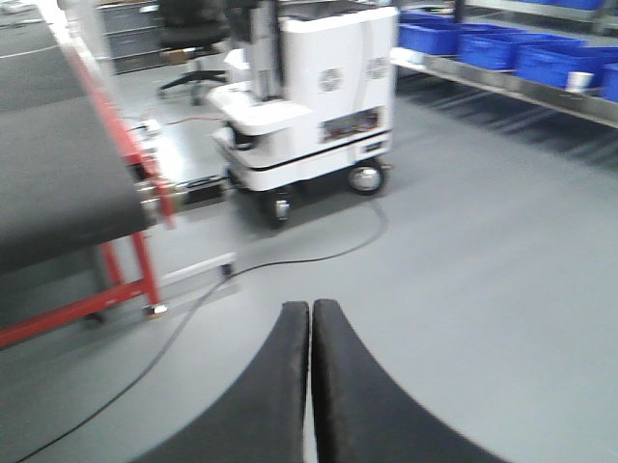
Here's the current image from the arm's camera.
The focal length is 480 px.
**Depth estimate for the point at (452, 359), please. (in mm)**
The point at (452, 359) sits about 1444 mm away.

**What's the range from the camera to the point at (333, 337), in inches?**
About 3.8 in from the camera.

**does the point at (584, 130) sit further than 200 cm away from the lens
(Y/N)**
Y

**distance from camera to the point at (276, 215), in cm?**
Depth: 207.2 cm.

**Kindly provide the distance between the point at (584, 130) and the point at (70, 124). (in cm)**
~284.2 cm

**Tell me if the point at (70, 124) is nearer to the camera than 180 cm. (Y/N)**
Y

